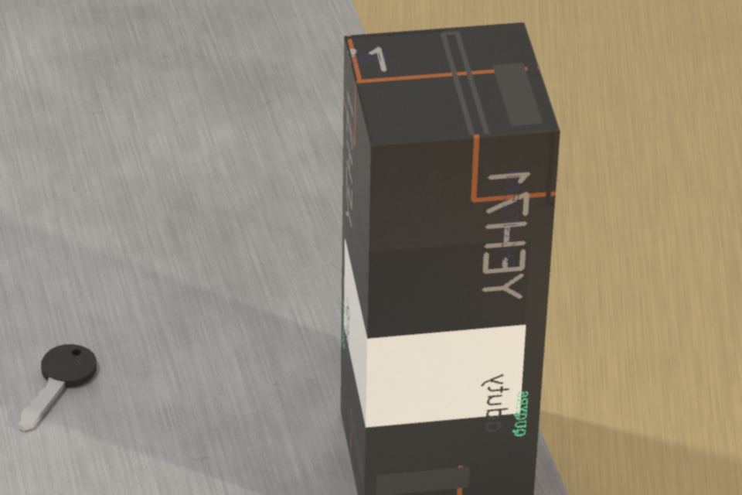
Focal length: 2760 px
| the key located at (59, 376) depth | 112.7 cm |
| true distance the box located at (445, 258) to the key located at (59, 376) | 21.4 cm |
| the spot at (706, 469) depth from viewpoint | 109.8 cm |
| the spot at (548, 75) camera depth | 130.1 cm |
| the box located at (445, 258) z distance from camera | 98.7 cm |
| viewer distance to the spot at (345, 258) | 105.5 cm |
